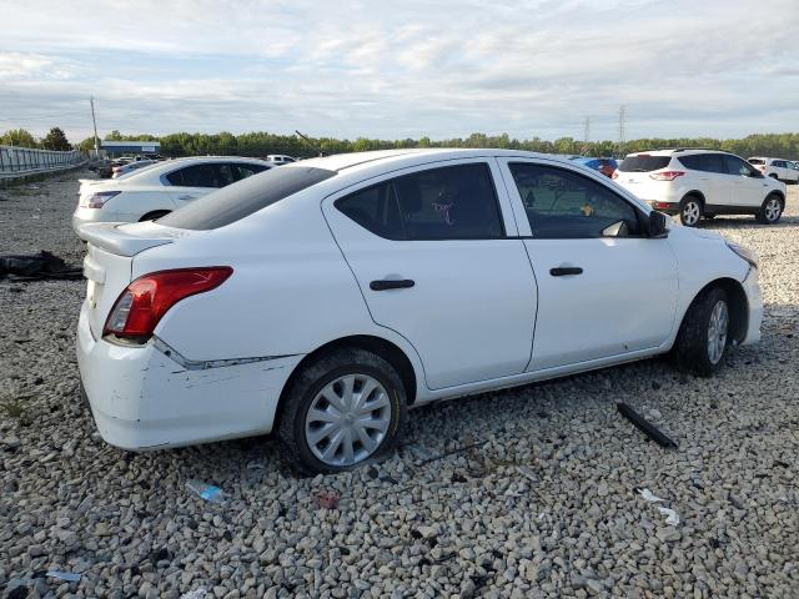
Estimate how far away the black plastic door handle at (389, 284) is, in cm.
334.8
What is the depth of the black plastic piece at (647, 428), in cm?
403.7
